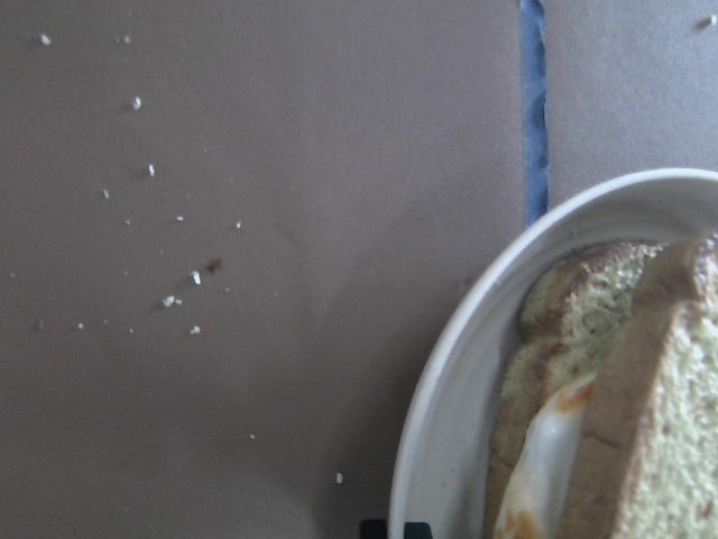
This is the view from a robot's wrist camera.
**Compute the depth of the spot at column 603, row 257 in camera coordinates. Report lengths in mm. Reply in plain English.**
In camera coordinates, the spot at column 603, row 257 has a depth of 156 millimetres.

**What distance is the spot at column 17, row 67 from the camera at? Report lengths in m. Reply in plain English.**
Along the camera's viewing axis, the spot at column 17, row 67 is 0.141 metres out.

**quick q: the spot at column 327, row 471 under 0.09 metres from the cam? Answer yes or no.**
no

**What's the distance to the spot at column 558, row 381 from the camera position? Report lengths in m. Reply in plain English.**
The range from the camera to the spot at column 558, row 381 is 0.147 metres.

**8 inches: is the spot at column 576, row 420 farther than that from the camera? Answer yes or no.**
no

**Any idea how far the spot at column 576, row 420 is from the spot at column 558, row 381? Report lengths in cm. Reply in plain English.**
The actual distance between the spot at column 576, row 420 and the spot at column 558, row 381 is close to 1.9 centimetres.

